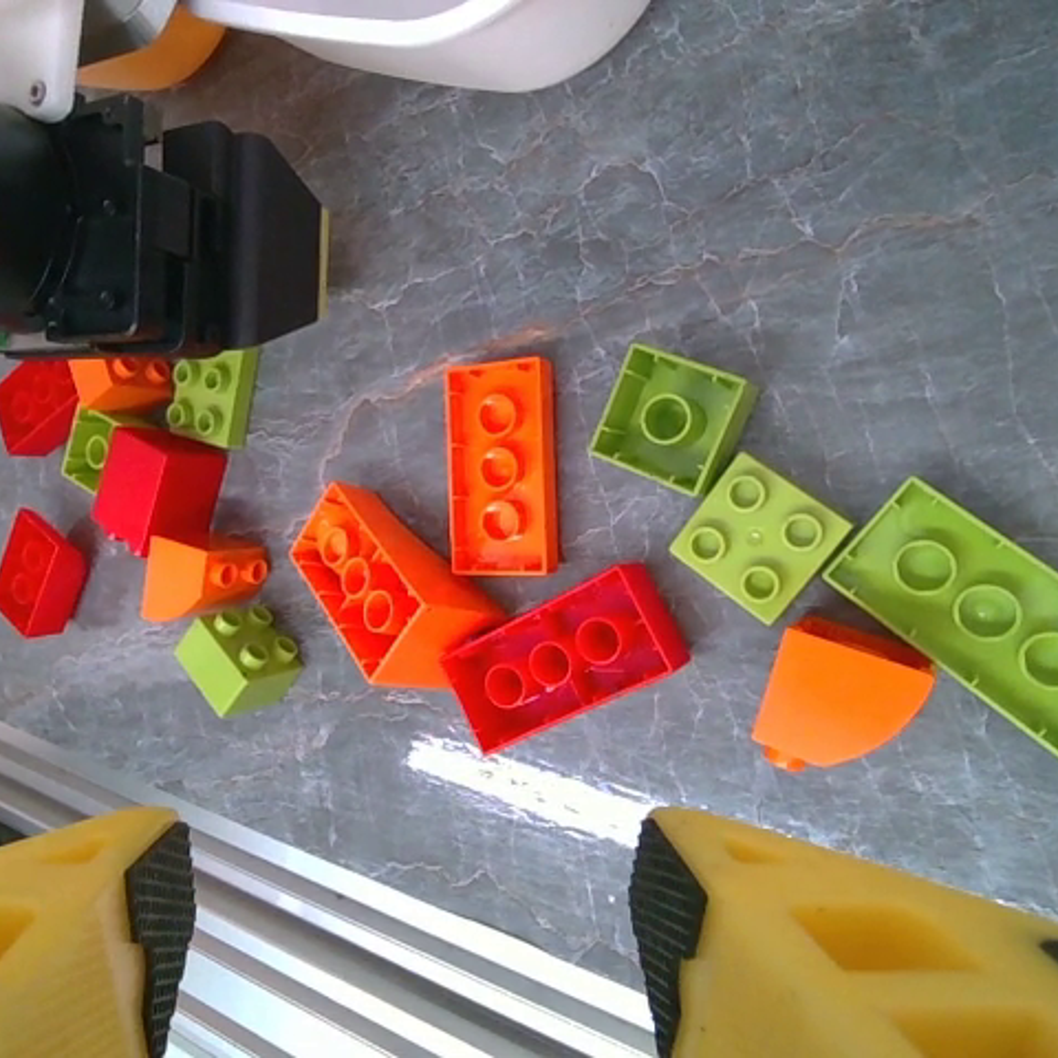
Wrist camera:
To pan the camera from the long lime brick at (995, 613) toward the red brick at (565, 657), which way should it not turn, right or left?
right

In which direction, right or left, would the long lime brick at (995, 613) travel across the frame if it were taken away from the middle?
right

